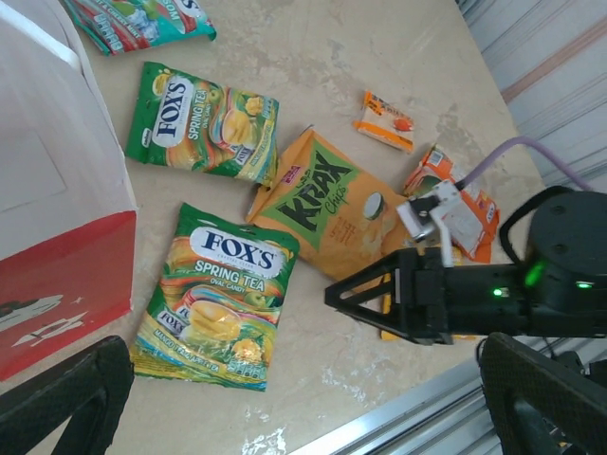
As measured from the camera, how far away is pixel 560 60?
2.307 feet

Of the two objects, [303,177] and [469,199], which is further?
[469,199]

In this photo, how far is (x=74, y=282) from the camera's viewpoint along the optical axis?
15.5cm

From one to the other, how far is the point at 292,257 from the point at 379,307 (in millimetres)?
134

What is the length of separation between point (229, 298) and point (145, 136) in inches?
7.66

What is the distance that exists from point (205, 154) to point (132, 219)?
0.950 ft

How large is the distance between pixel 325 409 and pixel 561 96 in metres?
0.73

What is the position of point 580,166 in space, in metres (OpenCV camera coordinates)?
(0.542, -0.113, 0.705)

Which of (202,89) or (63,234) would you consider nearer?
(63,234)

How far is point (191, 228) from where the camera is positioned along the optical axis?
14.74 inches

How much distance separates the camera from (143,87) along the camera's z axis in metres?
0.42

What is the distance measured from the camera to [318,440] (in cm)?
38.0

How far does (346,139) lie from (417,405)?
0.36 m

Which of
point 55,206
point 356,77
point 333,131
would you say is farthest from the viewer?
point 356,77

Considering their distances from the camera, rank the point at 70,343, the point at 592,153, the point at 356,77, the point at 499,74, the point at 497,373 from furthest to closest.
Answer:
the point at 499,74 → the point at 592,153 → the point at 356,77 → the point at 70,343 → the point at 497,373

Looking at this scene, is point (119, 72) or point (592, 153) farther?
point (592, 153)

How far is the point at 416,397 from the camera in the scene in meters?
0.44

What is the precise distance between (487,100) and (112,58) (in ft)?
2.14

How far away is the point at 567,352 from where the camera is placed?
56.8 centimetres

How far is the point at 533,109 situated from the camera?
75.9cm

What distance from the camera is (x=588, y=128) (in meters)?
0.68

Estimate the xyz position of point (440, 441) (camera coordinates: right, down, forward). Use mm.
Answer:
(168, 257, 435)

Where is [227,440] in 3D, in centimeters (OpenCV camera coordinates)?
(-6.8, 20.3, 34.6)
